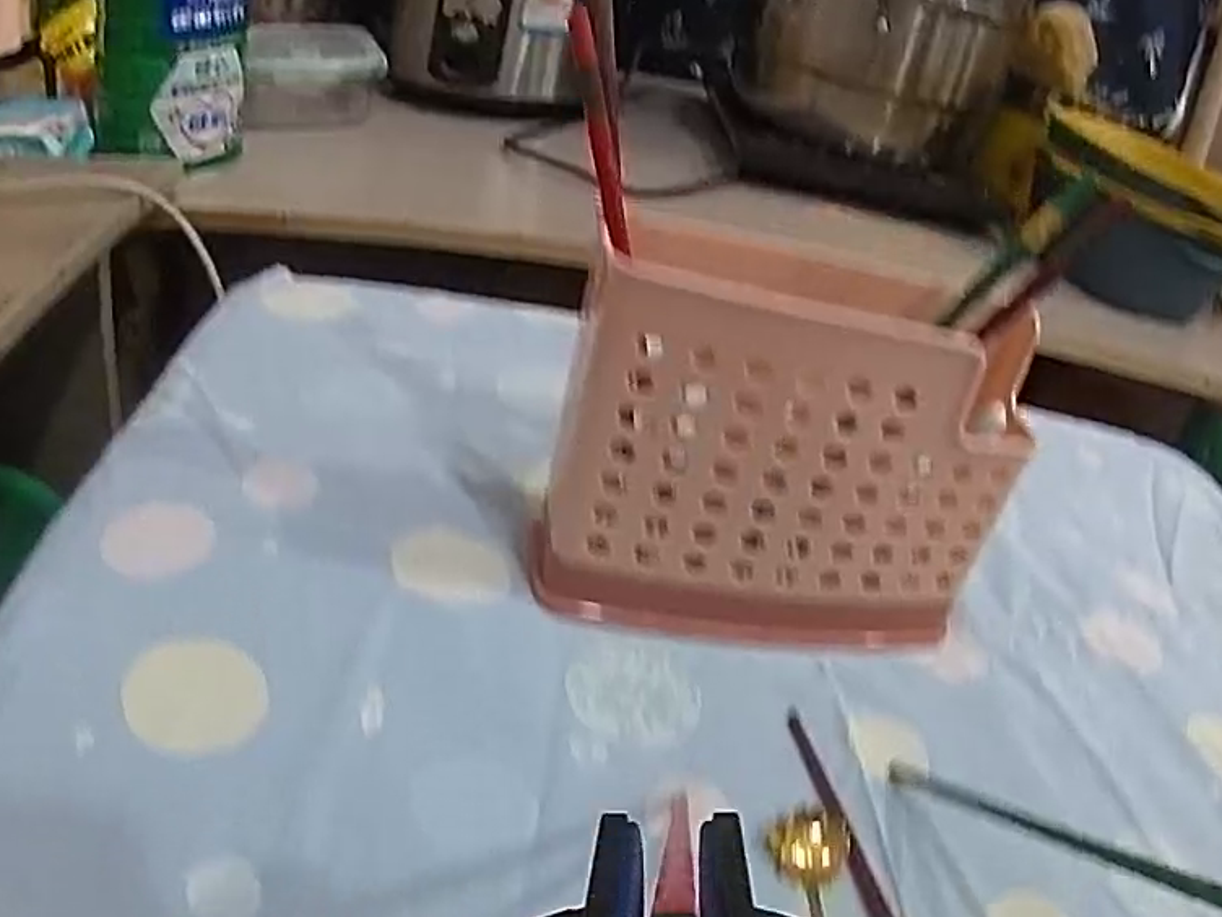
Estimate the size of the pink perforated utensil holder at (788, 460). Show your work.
Physical span ≈ 15.7 cm
Opposite edges: (751, 641), (834, 259)
Apparent span = √((834 - 751)² + (641 - 259)²) = 391 px
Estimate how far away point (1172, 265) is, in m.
0.80
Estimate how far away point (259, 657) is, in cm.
33.4
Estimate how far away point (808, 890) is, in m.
0.32
